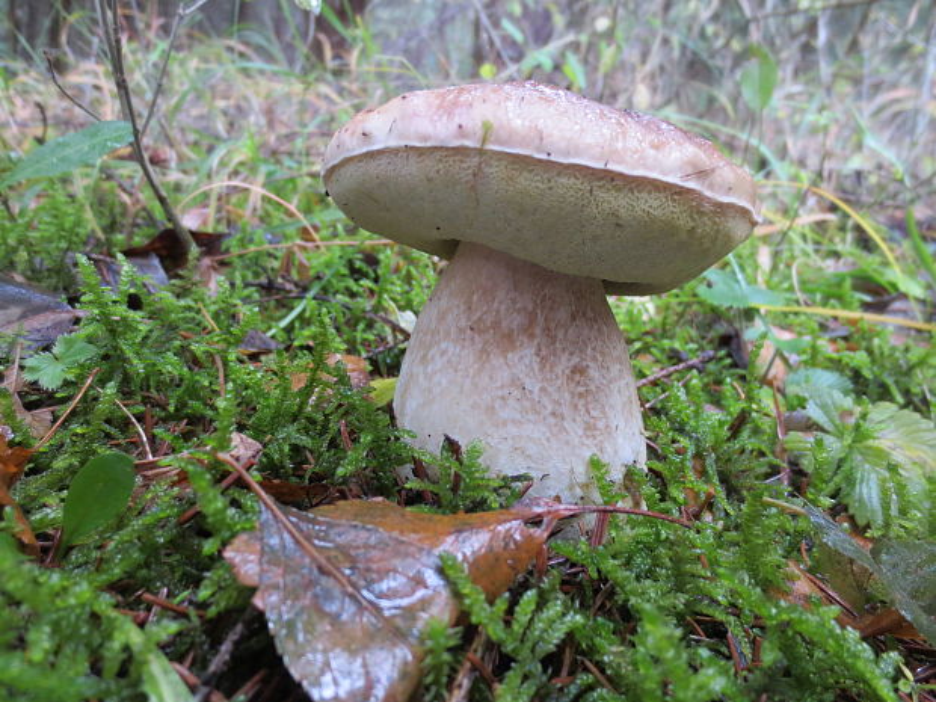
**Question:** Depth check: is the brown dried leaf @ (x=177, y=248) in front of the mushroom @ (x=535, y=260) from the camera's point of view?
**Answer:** Nope

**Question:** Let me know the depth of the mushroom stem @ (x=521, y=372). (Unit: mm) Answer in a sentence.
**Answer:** Along the camera's viewing axis, the mushroom stem @ (x=521, y=372) is 195 millimeters out.

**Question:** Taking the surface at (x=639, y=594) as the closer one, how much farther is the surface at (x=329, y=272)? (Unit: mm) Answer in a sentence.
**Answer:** The depth of the surface at (x=329, y=272) exceeds that of the surface at (x=639, y=594) by 160 millimeters.

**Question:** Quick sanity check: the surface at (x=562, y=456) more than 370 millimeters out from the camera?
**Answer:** Nope

